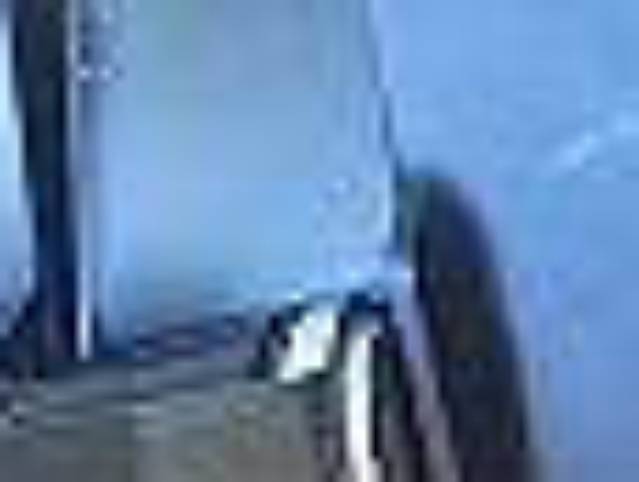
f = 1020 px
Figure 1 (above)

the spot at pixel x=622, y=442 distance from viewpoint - 382 mm.
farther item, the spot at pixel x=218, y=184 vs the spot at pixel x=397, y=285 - The spot at pixel x=218, y=184.
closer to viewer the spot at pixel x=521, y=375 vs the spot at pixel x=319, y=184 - The spot at pixel x=521, y=375.
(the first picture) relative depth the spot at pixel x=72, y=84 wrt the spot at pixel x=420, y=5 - 128 mm.
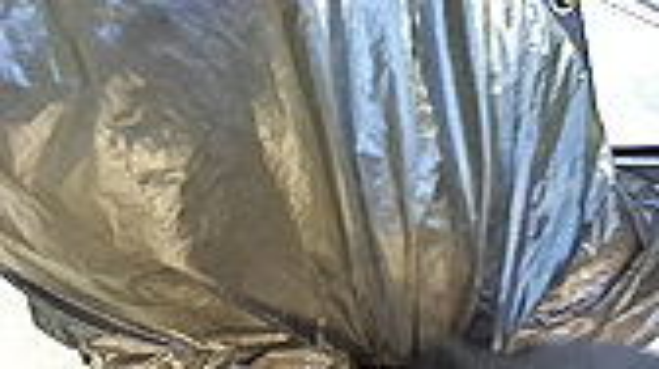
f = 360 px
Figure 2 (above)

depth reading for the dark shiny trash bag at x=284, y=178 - 133 mm.
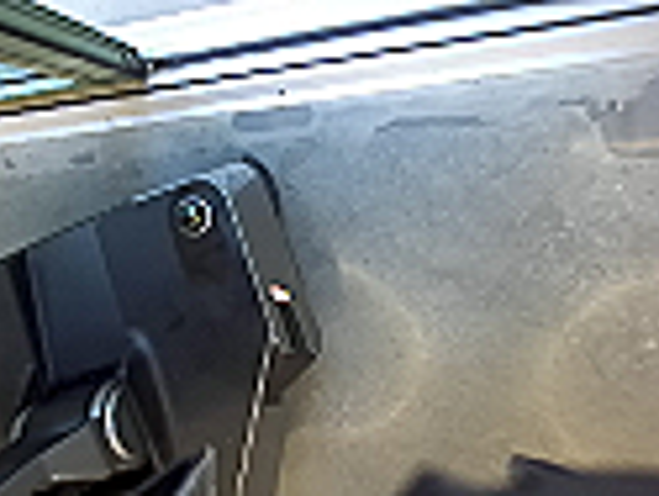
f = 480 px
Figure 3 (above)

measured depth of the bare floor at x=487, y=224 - 786 mm.
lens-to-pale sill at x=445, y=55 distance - 764 mm.
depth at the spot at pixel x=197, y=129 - 877 mm.
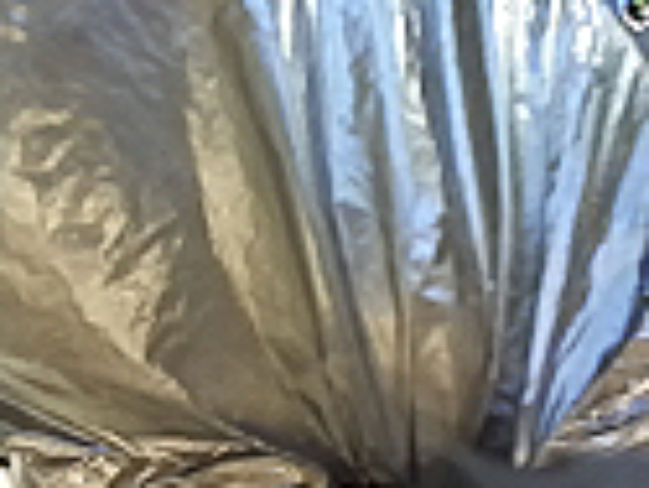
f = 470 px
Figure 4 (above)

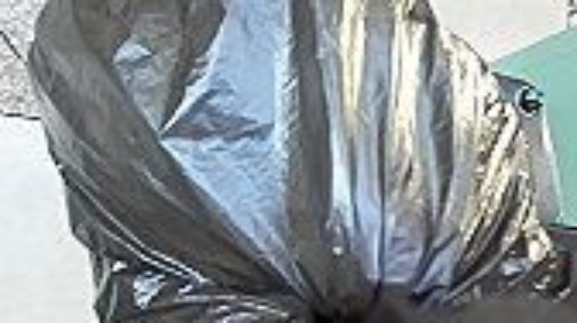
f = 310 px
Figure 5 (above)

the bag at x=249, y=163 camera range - 131 mm.
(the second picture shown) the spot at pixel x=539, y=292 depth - 136 mm.
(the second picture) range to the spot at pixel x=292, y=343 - 140 mm.
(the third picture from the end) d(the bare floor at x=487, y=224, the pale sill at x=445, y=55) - 275 mm.
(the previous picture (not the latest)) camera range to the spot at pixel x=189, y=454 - 136 mm.
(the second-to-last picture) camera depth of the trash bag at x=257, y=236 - 127 mm.
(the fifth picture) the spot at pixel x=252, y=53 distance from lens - 133 mm.
